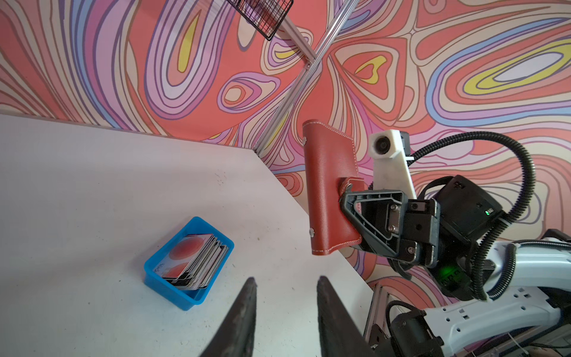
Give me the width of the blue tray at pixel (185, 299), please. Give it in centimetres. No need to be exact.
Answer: 10
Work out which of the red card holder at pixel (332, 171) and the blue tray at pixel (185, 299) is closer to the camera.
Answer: red card holder
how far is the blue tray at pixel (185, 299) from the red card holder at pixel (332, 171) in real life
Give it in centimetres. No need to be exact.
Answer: 26
